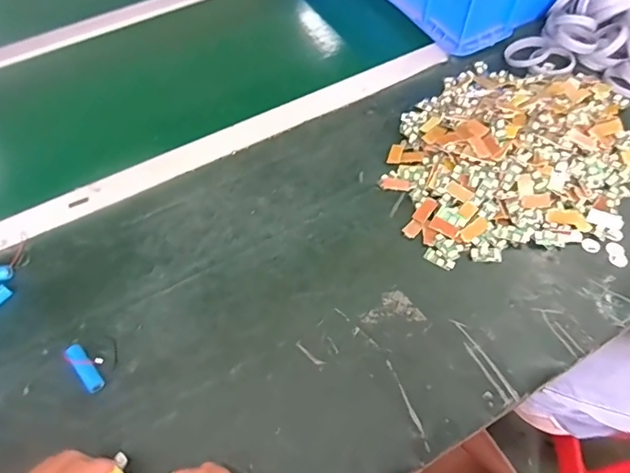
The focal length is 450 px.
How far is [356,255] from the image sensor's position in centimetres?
48.7

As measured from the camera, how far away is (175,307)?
0.456 meters

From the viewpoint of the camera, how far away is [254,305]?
0.457 m

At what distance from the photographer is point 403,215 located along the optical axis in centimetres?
50.9

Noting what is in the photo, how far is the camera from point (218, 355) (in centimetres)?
43.0

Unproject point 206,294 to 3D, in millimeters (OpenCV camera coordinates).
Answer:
(-114, 60, 464)

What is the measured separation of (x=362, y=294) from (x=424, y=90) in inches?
12.50

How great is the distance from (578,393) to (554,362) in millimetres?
250

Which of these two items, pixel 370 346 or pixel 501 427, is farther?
pixel 501 427

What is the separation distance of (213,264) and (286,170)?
0.488 feet

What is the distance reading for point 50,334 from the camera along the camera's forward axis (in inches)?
17.31

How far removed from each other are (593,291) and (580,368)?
0.215 metres

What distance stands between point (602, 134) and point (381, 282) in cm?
33.9

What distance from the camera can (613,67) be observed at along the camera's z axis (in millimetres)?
602

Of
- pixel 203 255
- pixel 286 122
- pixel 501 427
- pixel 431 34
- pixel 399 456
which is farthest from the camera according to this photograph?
pixel 501 427

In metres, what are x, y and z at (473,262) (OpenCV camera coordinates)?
(0.168, 0.027, 0.477)

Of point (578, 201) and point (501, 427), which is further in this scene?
point (501, 427)

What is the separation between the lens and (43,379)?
1.378ft

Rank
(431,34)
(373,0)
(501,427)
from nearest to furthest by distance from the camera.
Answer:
1. (431,34)
2. (373,0)
3. (501,427)

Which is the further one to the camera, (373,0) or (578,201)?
(373,0)

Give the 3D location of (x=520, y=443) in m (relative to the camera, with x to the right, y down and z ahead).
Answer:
(0.464, 0.467, 1.019)

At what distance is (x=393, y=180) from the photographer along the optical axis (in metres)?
0.534

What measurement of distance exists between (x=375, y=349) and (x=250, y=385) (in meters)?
0.123
